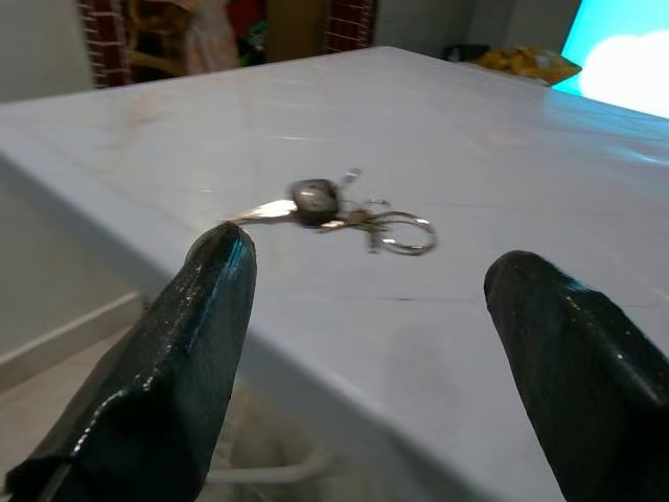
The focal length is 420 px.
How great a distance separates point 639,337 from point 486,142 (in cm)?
44.1

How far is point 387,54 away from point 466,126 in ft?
1.32

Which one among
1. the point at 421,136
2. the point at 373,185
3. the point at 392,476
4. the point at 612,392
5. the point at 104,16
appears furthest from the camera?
the point at 104,16

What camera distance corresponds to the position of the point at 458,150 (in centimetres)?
43.7

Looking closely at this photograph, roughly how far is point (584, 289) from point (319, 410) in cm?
13.3

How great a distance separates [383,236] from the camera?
0.892 feet

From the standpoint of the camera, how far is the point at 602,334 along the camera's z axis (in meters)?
0.07

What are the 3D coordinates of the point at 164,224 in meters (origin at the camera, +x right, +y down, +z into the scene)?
(-0.102, -0.013, 0.255)

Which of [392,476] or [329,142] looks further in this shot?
[329,142]

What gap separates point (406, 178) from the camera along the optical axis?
35.5 cm

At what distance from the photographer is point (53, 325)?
932 mm

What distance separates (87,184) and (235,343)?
0.826 feet

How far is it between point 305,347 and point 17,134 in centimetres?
30.5

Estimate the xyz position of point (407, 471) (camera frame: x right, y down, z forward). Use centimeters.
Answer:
(2.8, 8.6, 16.1)

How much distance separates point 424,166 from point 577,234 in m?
0.14

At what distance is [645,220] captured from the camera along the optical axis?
35.6 centimetres

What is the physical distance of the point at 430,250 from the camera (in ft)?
0.88

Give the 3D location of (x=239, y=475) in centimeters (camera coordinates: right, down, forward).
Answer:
(-17.5, 42.8, 78.6)

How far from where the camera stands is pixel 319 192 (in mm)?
286

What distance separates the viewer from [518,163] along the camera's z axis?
0.43 metres

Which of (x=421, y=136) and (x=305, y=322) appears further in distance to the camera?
(x=421, y=136)

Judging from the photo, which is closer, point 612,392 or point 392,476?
point 612,392

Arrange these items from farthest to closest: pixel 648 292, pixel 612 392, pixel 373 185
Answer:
1. pixel 373 185
2. pixel 648 292
3. pixel 612 392
